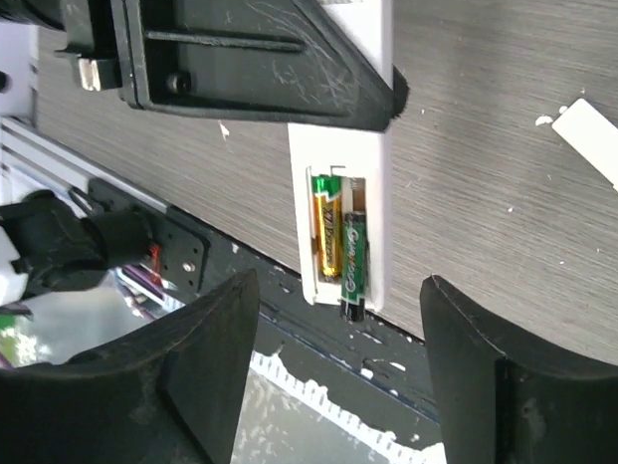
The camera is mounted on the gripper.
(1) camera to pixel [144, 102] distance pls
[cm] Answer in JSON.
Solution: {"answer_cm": 14.3}
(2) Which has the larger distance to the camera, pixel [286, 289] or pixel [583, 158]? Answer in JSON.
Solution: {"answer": "pixel [286, 289]"}
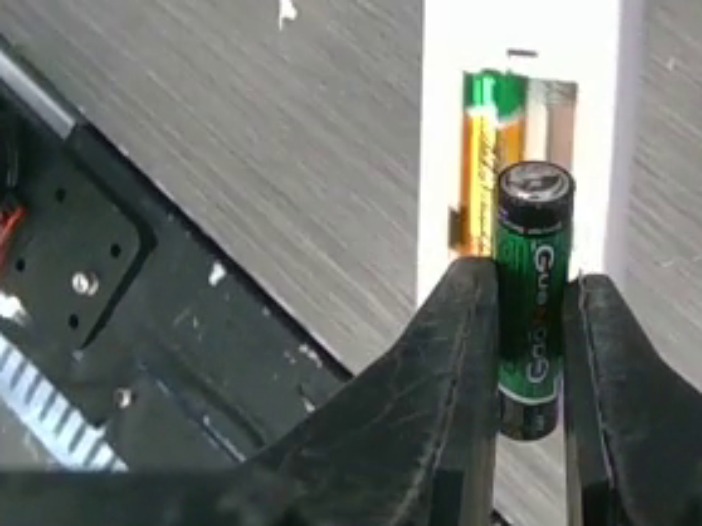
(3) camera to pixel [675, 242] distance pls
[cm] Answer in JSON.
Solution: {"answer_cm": 37.3}
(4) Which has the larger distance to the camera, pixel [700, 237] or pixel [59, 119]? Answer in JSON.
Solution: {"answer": "pixel [59, 119]"}
